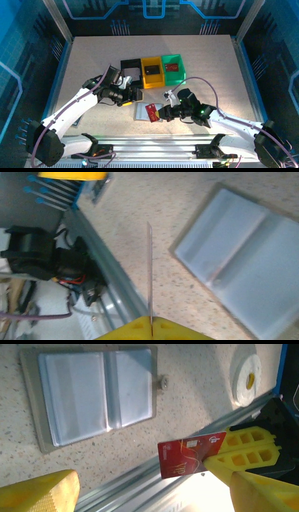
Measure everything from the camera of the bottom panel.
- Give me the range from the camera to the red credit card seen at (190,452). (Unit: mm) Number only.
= 167
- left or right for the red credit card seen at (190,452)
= right
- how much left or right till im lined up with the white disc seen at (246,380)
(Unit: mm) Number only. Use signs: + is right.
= 219
